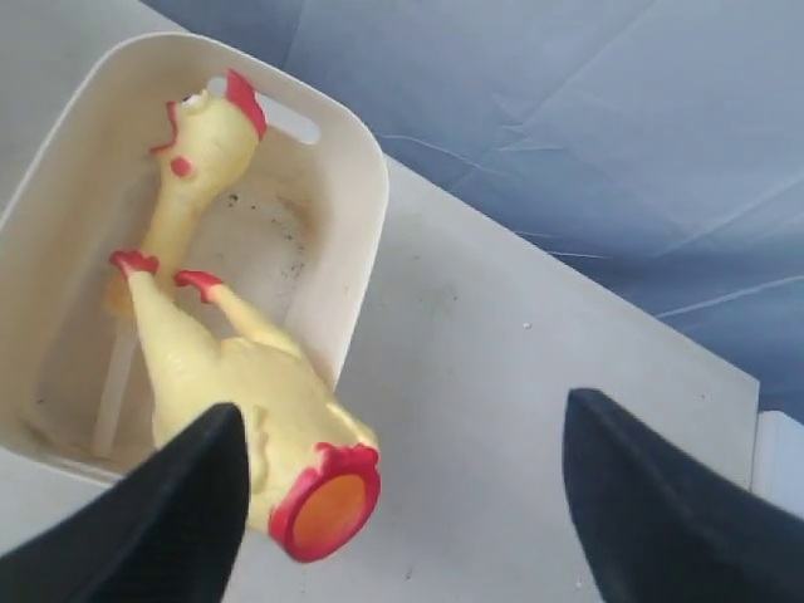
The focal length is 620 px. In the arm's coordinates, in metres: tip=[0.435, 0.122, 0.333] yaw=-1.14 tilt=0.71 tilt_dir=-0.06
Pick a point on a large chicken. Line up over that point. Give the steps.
Large chicken: at (240, 378)
Going straight down, the gripper lands at: (197, 441)
Offset right in the image ≈ -0.006 m (as if seen from straight overhead; perspective puts the point's pixel right of the landing spot)
Offset up in the image ≈ 0.028 m
Image right, in the arm's axes = (cos(yaw), sin(yaw)) = (cos(-1.14), sin(-1.14)) = (0.418, -0.909)
Image up, in the arm's axes = (-sin(yaw), cos(yaw)) = (0.909, 0.418)
Move = offset right * image right + offset up * image up = -0.006 * (0.418, -0.909) + 0.028 * (0.909, 0.418) = (0.023, 0.017) m
New position = tip + move = (0.435, 0.122) + (0.023, 0.017) = (0.458, 0.139) m
Length of the move = sqrt(0.023^2 + 0.017^2) = 0.029 m
Already lined up (within 0.02 m)? 0.029 >= 0.02, so no
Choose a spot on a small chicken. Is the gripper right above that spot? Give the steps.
Small chicken: at (202, 140)
Going straight down, the gripper lands at: (197, 441)
Offset right in the image ≈ -0.026 m
Offset up in the image ≈ 0.175 m
Image right, in the arm's axes = (cos(yaw), sin(yaw)) = (cos(-1.14), sin(-1.14)) = (0.418, -0.909)
Image up, in the arm's axes = (-sin(yaw), cos(yaw)) = (0.909, 0.418)
Move = offset right * image right + offset up * image up = -0.026 * (0.418, -0.909) + 0.175 * (0.909, 0.418) = (0.148, 0.097) m
New position = tip + move = (0.435, 0.122) + (0.148, 0.097) = (0.583, 0.219) m
Length of the move = sqrt(0.148^2 + 0.097^2) = 0.177 m
Lined up (within 0.02 m)? 0.177 >= 0.02, so no
